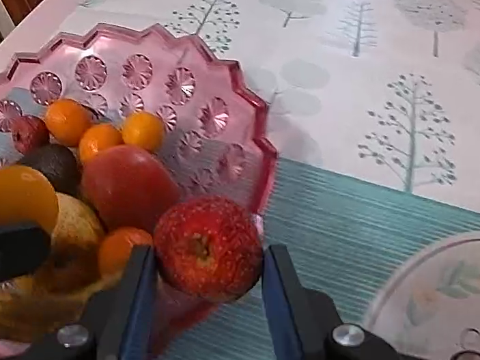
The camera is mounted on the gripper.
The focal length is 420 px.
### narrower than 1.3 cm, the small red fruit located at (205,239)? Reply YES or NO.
NO

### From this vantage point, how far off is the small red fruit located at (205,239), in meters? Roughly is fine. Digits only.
0.11

